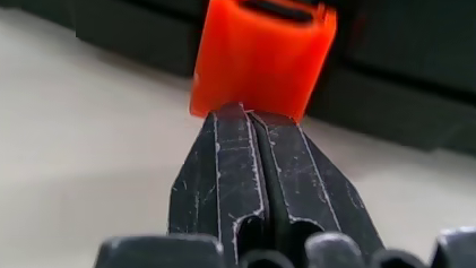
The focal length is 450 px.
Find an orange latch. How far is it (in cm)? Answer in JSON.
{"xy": [265, 57], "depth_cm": 10.0}
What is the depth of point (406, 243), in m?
0.12
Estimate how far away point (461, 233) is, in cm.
5.1
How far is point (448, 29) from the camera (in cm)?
10.3
